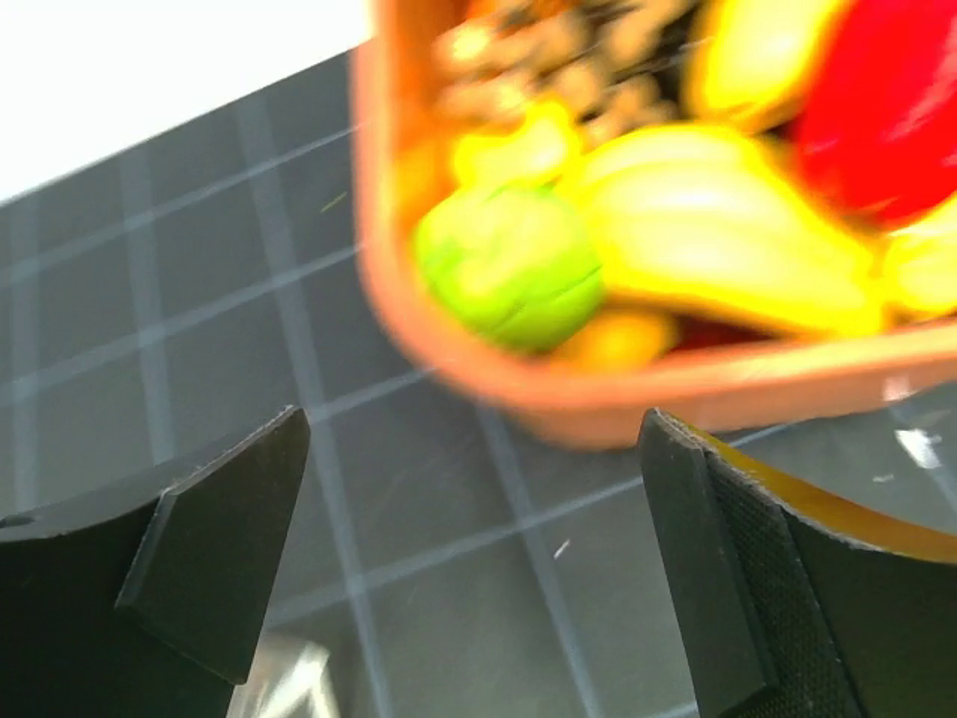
How far forward of the tool tip is the red pepper @ 875,142, along the tool axis?
Answer: 116 millimetres
Is the red pepper @ 875,142 on the gripper's right or left side?
Answer: right
